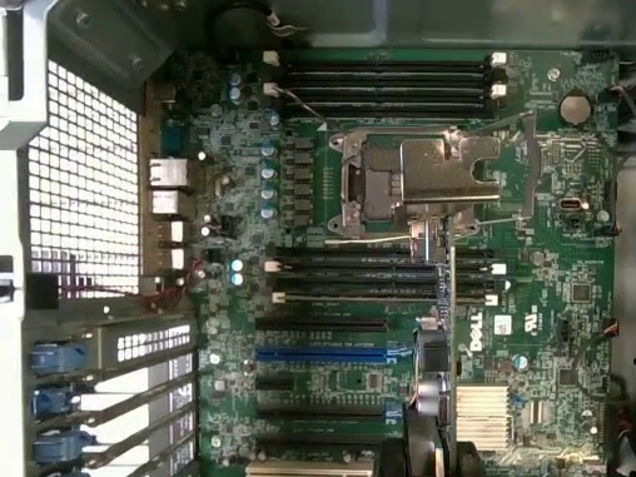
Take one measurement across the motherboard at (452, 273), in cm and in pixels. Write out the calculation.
True size ≈ 28.7 cm
Endpoints: (190, 283), (612, 267)
Size in pixels = √((612 - 190)² + (283 - 267)²) = 422 px
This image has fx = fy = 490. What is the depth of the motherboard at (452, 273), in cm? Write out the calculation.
Depth = focal length × true size / size in pixels = 490 × 28.7 / 422 = 33.3 cm
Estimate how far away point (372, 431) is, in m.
0.339
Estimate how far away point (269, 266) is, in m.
0.319
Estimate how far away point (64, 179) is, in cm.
23.0
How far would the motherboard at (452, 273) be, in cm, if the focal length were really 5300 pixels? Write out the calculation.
Depth = focal length × true size / size in pixels = 5300 × 28.7 / 422 = 360.5 cm
